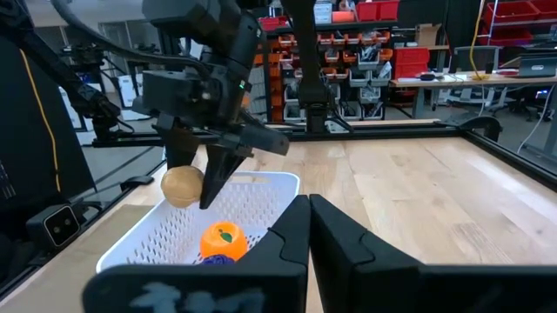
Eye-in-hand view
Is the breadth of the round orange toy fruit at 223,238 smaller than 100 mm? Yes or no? yes
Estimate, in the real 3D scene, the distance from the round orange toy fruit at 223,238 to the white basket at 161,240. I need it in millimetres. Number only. 66
